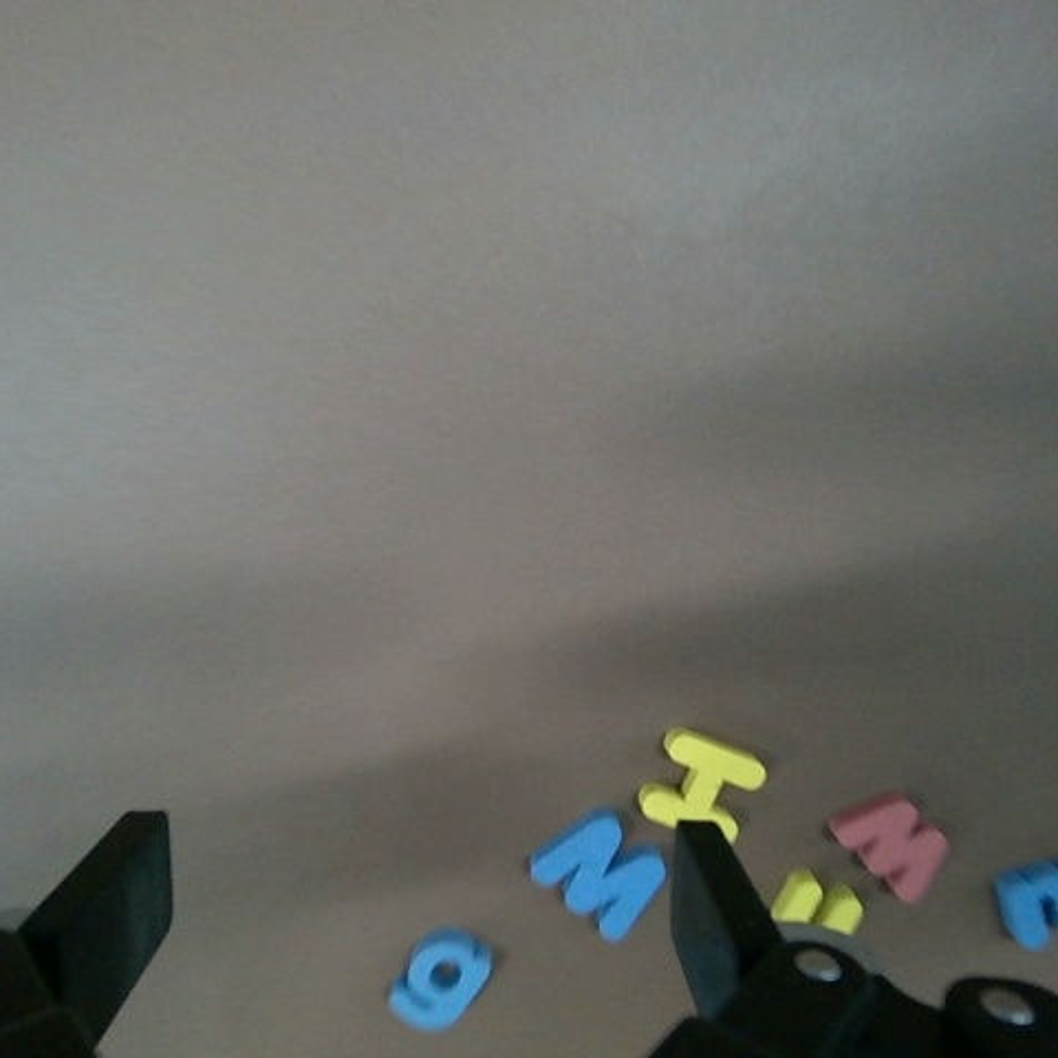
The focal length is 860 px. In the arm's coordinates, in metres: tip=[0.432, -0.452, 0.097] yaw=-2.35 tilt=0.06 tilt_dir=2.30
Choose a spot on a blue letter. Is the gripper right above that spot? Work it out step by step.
Blue letter: at (609, 882)
Going straight down, the gripper lands at: (445, 687)
Error right in the picture ≈ 0.052 m
Error up in the picture ≈ -0.065 m
Picture right, in the arm's axes = (cos(yaw), sin(yaw)) = (cos(-2.35), sin(-2.35)) = (-0.703, -0.711)
Picture up, in the arm's axes = (-sin(yaw), cos(yaw)) = (0.711, -0.703)
Move = error right × picture right + error up × picture up = 0.052 × (-0.703, -0.711) + (-0.065) × (0.711, -0.703) = (-0.083, 0.009) m
Goal = tip + move = (0.432, -0.452) + (-0.083, 0.009) = (0.349, -0.443) m
Length of the move = √((-0.083)² + 0.009²) = 0.083 m
Lined up (within 0.02 m)? 0.083 ≥ 0.02, so no
